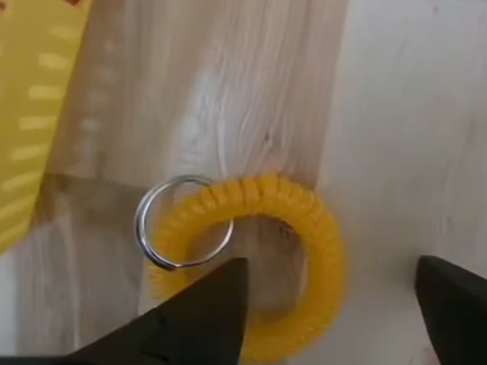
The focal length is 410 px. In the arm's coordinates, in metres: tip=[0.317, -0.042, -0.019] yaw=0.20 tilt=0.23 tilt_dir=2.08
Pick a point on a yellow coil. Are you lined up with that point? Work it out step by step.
Yellow coil: at (269, 195)
Where the gripper would land: (339, 274)
Gap right in the picture ≈ -0.017 m
Gap up in the picture ≈ 0.023 m
Picture right, in the arm's axes = (cos(yaw), sin(yaw)) = (cos(0.20), sin(0.20)) = (0.980, 0.199)
Picture up, in the arm's axes = (-sin(yaw), cos(yaw)) = (-0.199, 0.980)
Move = gap right × picture right + gap up × picture up = -0.017 × (0.980, 0.199) + 0.023 × (-0.199, 0.980) = (-0.021, 0.019) m
Target = tip + move = (0.317, -0.042) + (-0.021, 0.019) = (0.296, -0.023) m
Length of the move = √((-0.021)² + 0.019²) = 0.028 m
Lined up (within 0.02 m)? 0.028 ≥ 0.02, so no
